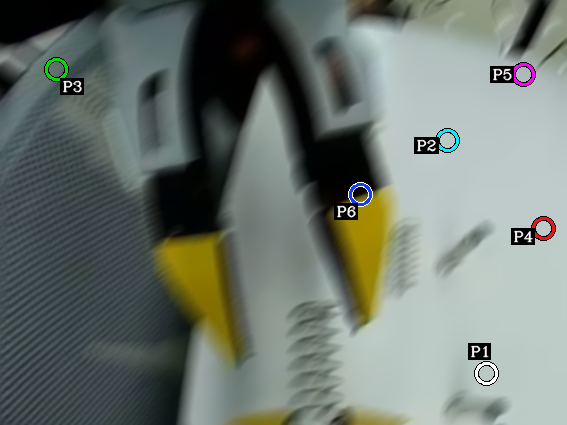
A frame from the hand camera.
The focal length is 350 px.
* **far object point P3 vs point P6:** point P3
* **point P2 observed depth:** 12 inches
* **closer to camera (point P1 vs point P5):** point P1
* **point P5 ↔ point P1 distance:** 15 inches
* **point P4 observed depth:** 10 inches
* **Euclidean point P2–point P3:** 13 inches
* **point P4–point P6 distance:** 10 inches
